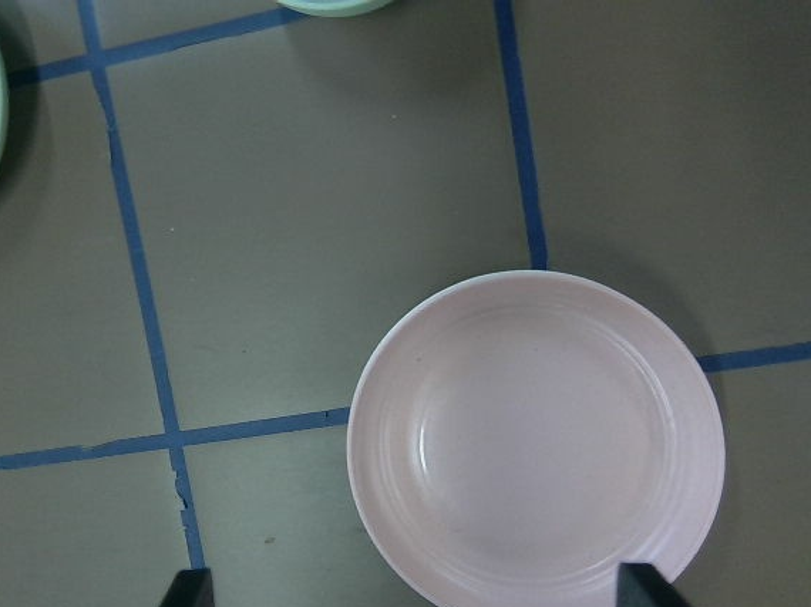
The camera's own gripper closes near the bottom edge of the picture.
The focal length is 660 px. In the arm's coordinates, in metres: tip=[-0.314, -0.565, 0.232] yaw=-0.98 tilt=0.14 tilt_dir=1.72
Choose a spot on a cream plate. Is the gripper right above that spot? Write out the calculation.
Cream plate: at (534, 447)
Going straight down, the gripper lands at: (434, 417)
Offset right in the picture ≈ 0.058 m
Offset up in the picture ≈ -0.018 m
Picture right, in the arm's axes = (cos(yaw), sin(yaw)) = (cos(-0.98), sin(-0.98)) = (0.557, -0.830)
Picture up, in the arm's axes = (-sin(yaw), cos(yaw)) = (0.830, 0.557)
Move = offset right · picture right + offset up · picture up = 0.058 · (0.557, -0.830) + (-0.018) · (0.830, 0.557) = (0.017, -0.058) m
New position = tip + move = (-0.314, -0.565) + (0.017, -0.058) = (-0.297, -0.623) m
Length of the move = √(0.017² + (-0.058)²) = 0.060 m
Lined up (within 0.02 m)? 0.060 ≥ 0.02, so no
